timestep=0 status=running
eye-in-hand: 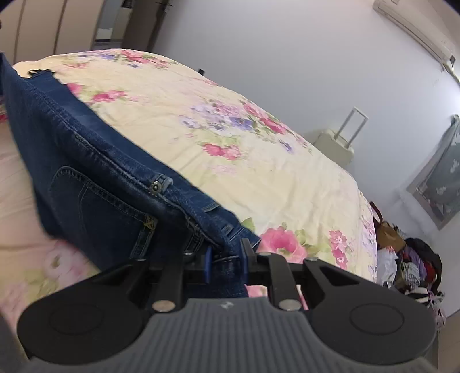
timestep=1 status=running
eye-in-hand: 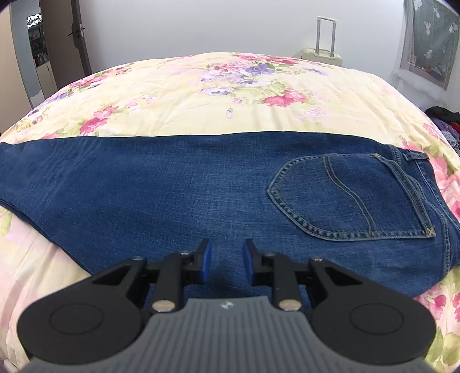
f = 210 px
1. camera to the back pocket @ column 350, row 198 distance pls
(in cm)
20.1 cm
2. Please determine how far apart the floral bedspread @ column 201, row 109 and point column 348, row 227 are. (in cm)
33.4 cm
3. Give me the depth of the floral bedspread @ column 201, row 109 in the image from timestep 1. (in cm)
39.6 cm
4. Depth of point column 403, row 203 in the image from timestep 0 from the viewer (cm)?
170.6 cm
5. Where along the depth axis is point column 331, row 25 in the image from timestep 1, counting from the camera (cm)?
118.7 cm
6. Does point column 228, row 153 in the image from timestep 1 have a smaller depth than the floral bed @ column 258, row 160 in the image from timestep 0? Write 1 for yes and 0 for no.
1
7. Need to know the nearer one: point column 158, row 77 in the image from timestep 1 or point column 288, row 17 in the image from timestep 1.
point column 158, row 77 in the image from timestep 1
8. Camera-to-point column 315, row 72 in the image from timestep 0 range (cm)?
164.0 cm
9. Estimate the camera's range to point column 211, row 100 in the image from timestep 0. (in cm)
86.7 cm
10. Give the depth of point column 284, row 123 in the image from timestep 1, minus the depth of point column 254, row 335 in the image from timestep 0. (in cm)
29.2 cm
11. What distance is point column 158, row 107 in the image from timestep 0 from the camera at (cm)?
65.3 cm
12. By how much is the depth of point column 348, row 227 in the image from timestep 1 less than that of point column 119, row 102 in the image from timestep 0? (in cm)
41.0 cm
